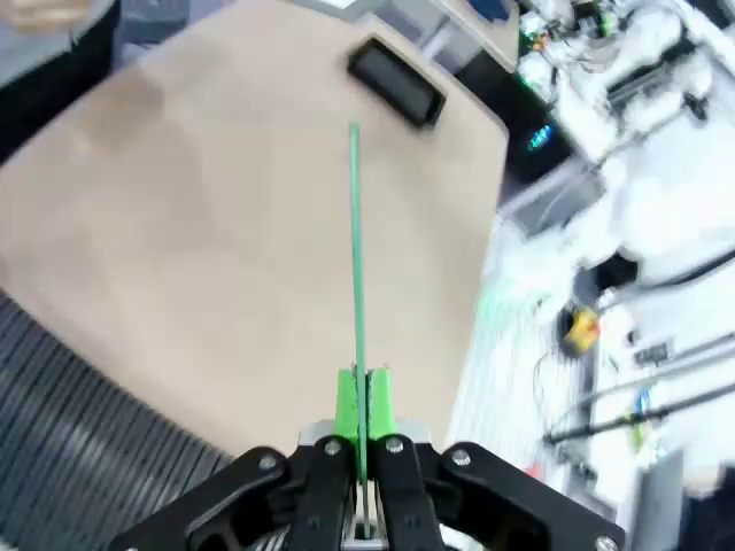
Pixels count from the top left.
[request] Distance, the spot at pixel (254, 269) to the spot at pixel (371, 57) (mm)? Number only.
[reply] 487
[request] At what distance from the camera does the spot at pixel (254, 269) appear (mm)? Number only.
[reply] 426
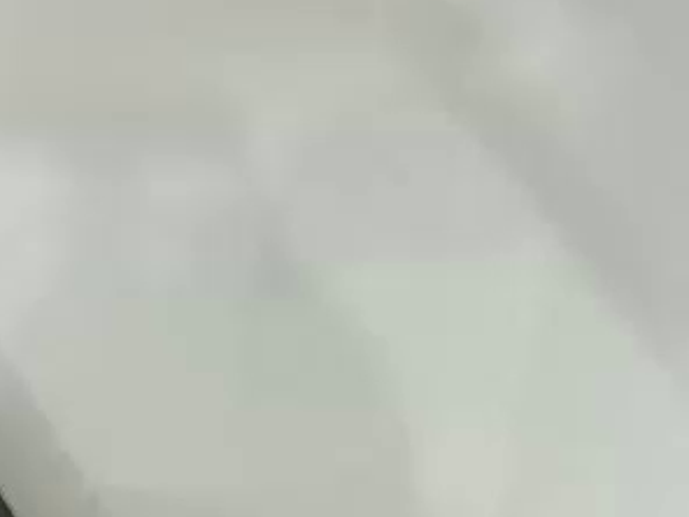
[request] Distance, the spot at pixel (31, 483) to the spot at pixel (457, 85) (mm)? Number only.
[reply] 186
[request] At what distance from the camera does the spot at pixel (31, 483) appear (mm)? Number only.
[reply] 232
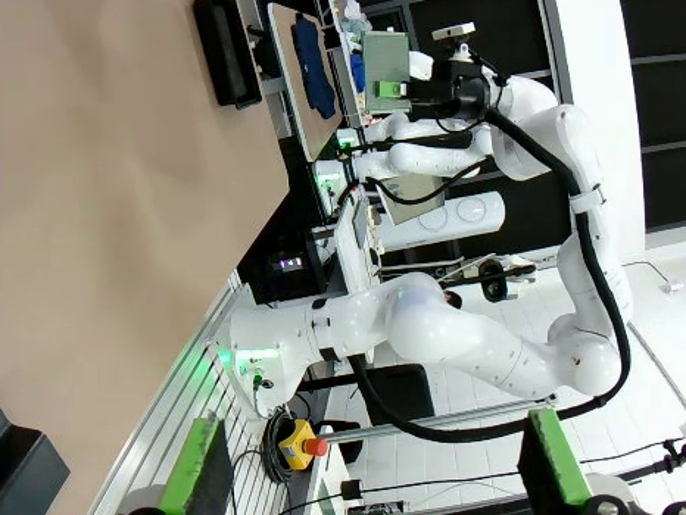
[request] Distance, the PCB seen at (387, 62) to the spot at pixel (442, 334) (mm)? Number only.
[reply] 427
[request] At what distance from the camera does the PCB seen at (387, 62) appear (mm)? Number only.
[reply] 725
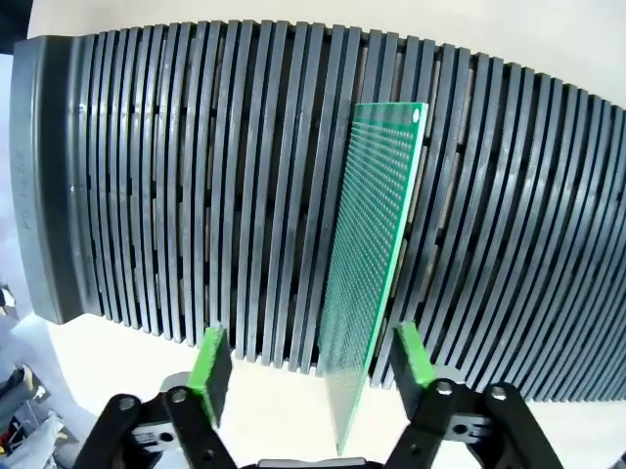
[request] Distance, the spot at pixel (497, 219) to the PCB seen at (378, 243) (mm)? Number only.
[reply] 84
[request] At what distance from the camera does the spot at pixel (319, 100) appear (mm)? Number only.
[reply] 149
